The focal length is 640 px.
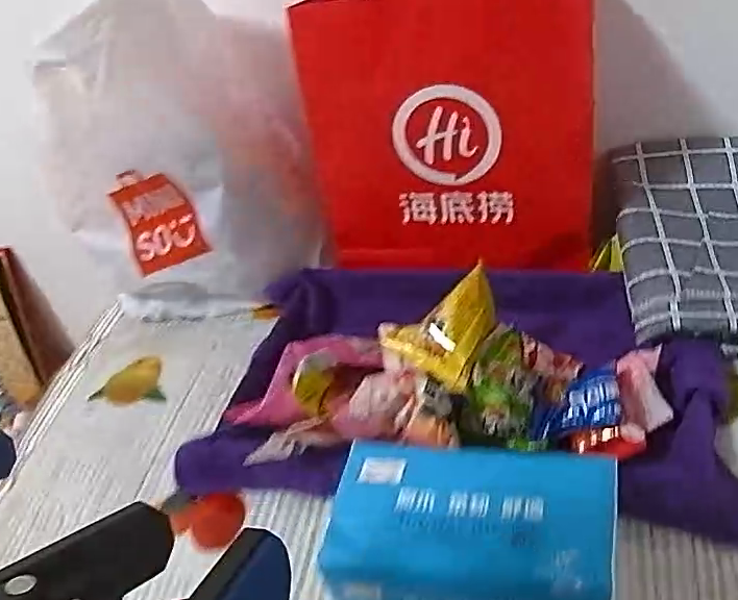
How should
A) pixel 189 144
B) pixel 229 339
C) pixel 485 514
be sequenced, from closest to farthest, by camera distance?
pixel 485 514 → pixel 189 144 → pixel 229 339

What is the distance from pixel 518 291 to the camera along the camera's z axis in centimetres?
52.3

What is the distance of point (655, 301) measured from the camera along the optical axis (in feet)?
1.415

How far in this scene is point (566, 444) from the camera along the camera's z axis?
0.390 meters

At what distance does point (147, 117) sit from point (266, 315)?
21.9 cm

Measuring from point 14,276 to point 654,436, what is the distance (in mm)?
902

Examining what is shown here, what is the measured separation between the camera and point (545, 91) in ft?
1.449

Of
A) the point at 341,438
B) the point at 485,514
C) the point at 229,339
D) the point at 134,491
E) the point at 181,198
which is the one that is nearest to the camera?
the point at 485,514

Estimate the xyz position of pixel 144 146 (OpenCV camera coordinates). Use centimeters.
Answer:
(-19.2, -12.6, 50.2)

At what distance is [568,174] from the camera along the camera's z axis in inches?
18.71

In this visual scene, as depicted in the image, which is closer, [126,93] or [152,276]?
[126,93]

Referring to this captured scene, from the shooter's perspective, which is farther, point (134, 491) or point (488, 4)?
point (134, 491)

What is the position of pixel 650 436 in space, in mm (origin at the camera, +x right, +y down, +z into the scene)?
(181, 89, 380)

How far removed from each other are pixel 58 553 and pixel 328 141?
0.433 meters

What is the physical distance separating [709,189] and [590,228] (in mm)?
126

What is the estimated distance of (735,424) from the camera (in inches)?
15.09

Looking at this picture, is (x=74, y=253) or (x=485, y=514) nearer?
(x=485, y=514)

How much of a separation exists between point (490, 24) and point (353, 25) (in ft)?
0.329

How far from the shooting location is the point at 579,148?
462mm

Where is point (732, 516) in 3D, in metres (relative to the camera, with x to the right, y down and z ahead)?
(0.207, 0.126, 0.314)

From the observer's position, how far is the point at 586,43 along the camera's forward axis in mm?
413

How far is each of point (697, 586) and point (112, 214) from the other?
1.862 ft

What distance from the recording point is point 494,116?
18.19 inches
